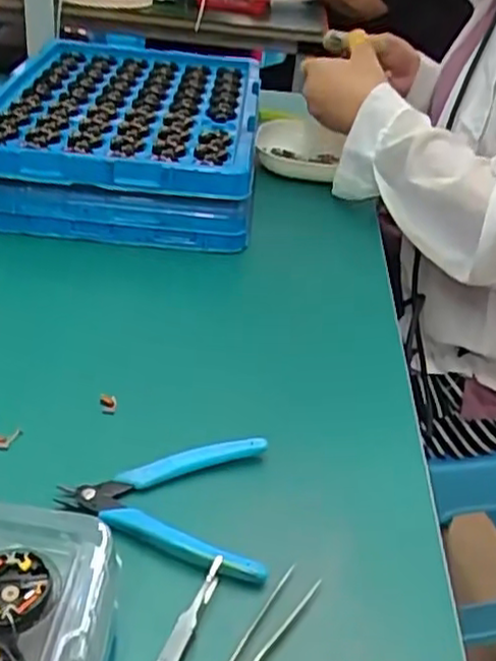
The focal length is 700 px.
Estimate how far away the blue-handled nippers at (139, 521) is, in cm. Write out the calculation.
Endpoints: (59, 486), (267, 577)
True size: about 12.6 cm
Apparent size = sqrt((267 - 59)^2 + (577 - 486)^2) = 227 px
Depth = focal length * true size / apparent size = 700 * 12.6 / 227 = 38.9 cm
